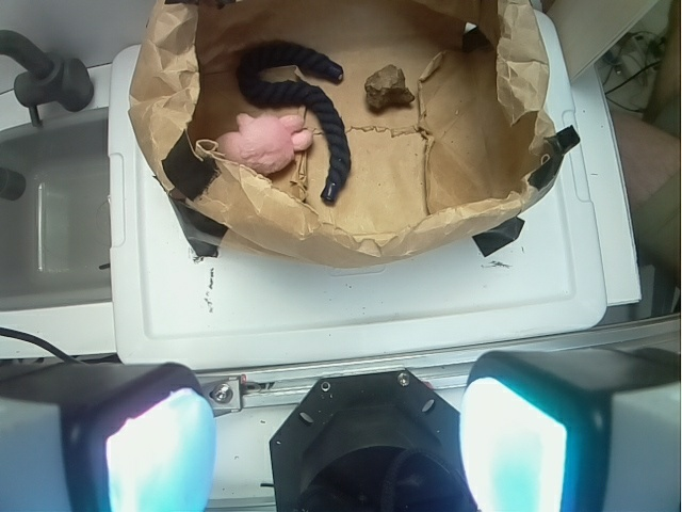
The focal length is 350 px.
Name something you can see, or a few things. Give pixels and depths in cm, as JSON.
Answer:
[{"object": "crumpled paper walls", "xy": [352, 240], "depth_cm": 15.9}, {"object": "rock", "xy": [389, 86], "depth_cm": 27.1}, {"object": "white tray", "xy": [352, 300], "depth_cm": 28.7}]

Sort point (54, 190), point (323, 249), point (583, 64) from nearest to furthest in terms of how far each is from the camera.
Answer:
1. point (323, 249)
2. point (583, 64)
3. point (54, 190)

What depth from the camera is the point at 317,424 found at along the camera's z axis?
0.856ft

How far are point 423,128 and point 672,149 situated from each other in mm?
420

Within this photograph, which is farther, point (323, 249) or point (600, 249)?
point (600, 249)

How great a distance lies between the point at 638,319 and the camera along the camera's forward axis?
288 millimetres

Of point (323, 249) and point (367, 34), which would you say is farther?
point (367, 34)

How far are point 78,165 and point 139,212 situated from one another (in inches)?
4.71

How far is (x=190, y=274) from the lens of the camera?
0.29 m

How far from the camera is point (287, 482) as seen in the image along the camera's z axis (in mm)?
257

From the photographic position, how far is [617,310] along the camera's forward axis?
0.939 ft

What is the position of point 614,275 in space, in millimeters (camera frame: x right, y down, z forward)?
(249, 12, 284)

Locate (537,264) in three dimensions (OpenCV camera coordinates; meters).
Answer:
(0.178, 0.002, 0.286)

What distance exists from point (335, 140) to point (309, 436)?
23.0 centimetres

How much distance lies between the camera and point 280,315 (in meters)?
0.29

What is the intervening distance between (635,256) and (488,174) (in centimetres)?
15.3

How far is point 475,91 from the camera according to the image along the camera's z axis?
0.954 ft

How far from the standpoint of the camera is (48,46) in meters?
0.29
